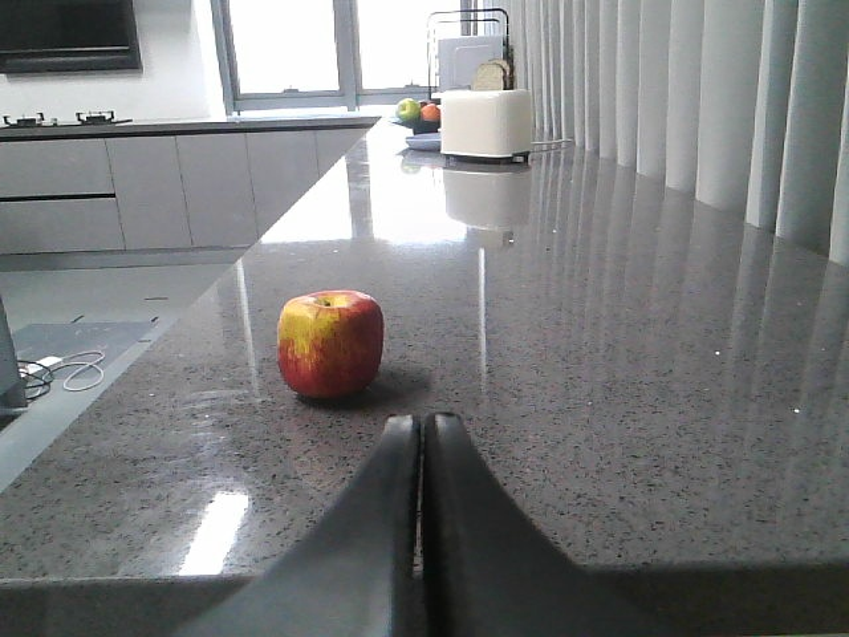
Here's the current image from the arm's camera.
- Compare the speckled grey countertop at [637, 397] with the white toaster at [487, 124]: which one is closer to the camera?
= speckled grey countertop
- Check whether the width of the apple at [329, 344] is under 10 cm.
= Yes.
